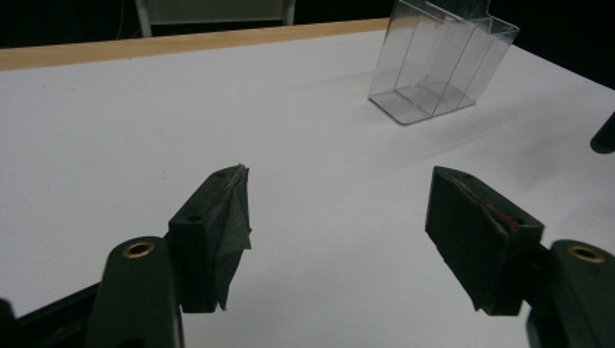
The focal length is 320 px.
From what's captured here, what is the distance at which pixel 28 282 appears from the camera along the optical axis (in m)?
0.16

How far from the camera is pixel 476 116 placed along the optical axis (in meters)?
0.35

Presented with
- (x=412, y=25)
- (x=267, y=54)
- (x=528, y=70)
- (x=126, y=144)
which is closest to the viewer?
(x=126, y=144)

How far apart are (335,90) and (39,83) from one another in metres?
0.28

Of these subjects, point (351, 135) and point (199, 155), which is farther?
point (351, 135)

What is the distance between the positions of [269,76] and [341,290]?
0.25 meters

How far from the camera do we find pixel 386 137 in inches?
11.65

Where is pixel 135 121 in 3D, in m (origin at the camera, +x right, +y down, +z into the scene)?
(-0.144, -0.044, 0.263)

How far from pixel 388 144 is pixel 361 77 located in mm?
126

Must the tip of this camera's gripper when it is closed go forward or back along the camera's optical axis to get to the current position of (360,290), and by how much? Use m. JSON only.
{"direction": "forward", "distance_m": 0.070}

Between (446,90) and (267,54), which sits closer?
(446,90)

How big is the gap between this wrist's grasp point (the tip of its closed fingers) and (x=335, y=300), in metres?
0.09

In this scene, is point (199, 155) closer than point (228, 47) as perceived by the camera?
Yes

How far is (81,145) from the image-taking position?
23.5cm

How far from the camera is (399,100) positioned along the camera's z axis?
304 mm

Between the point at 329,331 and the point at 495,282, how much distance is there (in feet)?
0.39

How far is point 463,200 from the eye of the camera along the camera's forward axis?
0.07m

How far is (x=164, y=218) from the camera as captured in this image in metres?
0.20

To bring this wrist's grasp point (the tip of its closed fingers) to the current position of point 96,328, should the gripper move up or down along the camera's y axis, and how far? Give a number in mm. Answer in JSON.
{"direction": "down", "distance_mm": 17}

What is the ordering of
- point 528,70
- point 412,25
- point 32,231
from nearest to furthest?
point 32,231 < point 412,25 < point 528,70

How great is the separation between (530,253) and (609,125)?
0.788 ft

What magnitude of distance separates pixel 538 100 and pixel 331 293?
1.284ft

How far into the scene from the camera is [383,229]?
0.713ft

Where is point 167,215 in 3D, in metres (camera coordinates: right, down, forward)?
(-0.089, 0.027, 0.201)

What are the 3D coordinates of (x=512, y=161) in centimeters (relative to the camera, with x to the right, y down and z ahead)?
(19.6, -1.1, 29.6)

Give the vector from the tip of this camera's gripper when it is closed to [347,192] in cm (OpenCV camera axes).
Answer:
(2.1, 0.7, 12.6)

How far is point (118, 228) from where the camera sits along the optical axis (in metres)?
0.19
